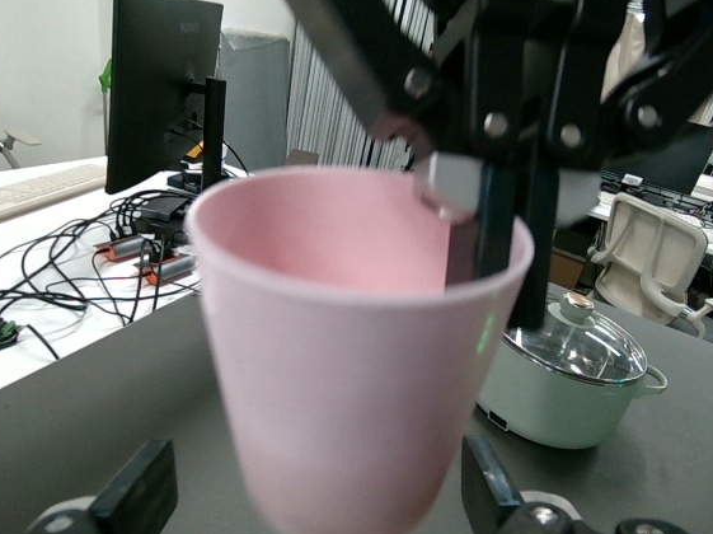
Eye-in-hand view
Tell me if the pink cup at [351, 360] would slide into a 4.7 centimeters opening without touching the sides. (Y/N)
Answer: N
